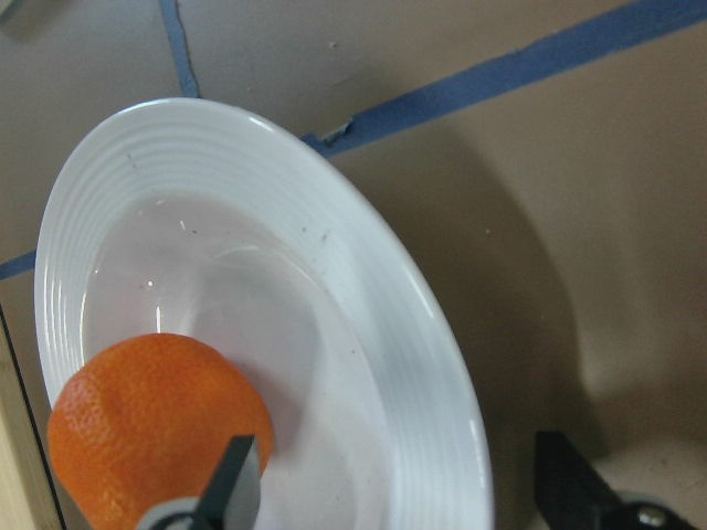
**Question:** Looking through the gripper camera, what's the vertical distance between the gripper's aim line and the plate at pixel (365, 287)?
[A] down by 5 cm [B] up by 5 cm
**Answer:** B

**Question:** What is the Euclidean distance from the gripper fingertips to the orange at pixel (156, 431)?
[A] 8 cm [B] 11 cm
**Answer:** A

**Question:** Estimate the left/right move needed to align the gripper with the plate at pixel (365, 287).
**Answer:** left by 1 cm

